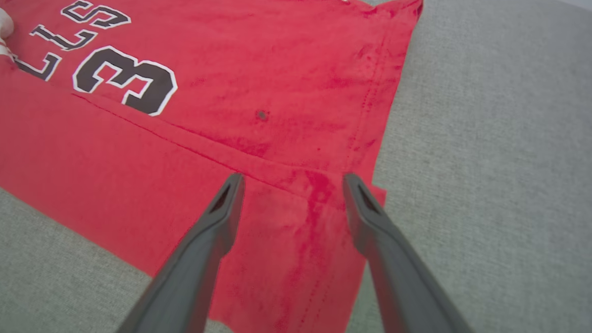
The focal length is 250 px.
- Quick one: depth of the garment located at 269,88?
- I'd estimate 171 millimetres.
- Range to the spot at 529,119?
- 174 millimetres, roughly.
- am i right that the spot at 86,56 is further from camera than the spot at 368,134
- Yes
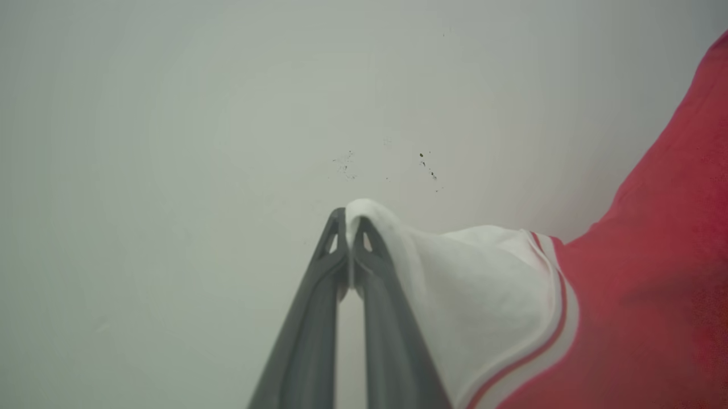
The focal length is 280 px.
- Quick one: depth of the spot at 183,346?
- I'd estimate 310 millimetres.
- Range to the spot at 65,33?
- 293 millimetres, roughly.
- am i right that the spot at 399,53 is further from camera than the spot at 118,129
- Yes
